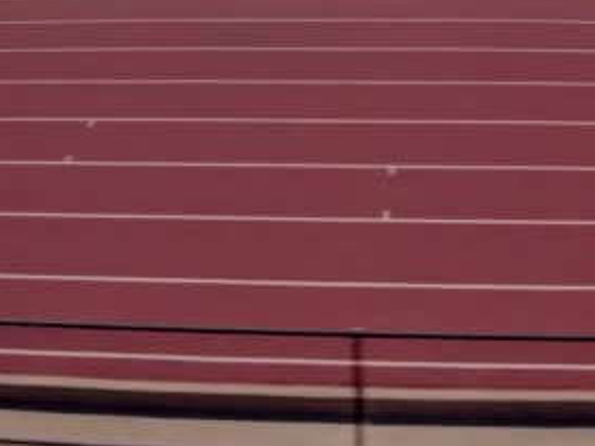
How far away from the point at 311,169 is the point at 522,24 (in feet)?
17.0

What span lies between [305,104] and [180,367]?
537 cm

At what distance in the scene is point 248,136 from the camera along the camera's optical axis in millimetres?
13317

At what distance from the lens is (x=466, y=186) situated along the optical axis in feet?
39.4

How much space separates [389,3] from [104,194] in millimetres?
6530

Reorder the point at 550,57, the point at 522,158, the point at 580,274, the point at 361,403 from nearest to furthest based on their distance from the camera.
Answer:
the point at 361,403 < the point at 580,274 < the point at 522,158 < the point at 550,57

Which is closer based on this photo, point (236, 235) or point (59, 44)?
point (236, 235)

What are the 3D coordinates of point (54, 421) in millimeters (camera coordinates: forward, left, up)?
(8823, 1793, -1469)

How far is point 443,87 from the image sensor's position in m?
14.3

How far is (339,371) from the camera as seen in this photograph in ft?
30.0

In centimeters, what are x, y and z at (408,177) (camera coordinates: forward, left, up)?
(1220, -117, 48)

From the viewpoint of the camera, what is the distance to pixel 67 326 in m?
7.64

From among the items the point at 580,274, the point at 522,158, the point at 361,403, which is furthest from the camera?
the point at 522,158

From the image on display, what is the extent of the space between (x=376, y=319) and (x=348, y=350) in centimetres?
76

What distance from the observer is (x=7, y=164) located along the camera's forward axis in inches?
512

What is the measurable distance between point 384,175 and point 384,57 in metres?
3.41

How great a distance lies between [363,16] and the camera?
16.6 metres

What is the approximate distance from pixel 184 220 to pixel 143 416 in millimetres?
3191

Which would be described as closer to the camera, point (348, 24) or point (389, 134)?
point (389, 134)

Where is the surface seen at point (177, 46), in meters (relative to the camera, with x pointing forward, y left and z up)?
(15.94, 1.63, 2.42)

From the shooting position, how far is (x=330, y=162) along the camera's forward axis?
41.2 feet

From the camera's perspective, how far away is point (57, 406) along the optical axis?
8993 millimetres

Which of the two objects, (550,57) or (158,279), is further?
(550,57)
